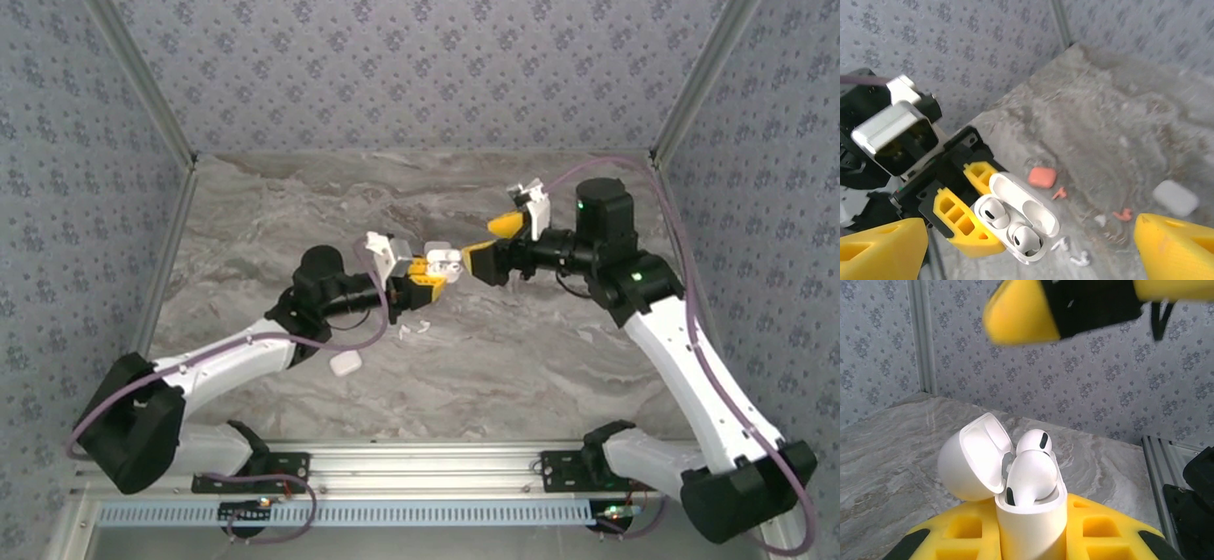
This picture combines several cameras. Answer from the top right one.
Q1. the salmon case at <1042, 176> or the closed white case at <1175, 197> nearer to camera
A1. the closed white case

Q2. Let me know the depth of the surface at <979, 80>. A rough figure will do. Write numbers in words.
A2. seventy-eight centimetres

Q3. Compute the norm of the vector from the salmon case at <1042, 176> to the surface at <911, 95>. A rough figure will do. Write numbers in words.
A3. thirty-five centimetres

Q4. farther from camera: the surface at <1017, 39> than the surface at <1172, 114>?
A4. yes

Q5. Taking depth into account, what's the distance between the surface at <1172, 114> and the closed white case at <1175, 197>? A rough figure will do. Write numbers in words.
A5. twenty-one centimetres

Q6. How far is it from the surface at <920, 204> over to the surface at <1017, 39>? A rough figure will do. Write numbers in words.
A6. seventy-three centimetres

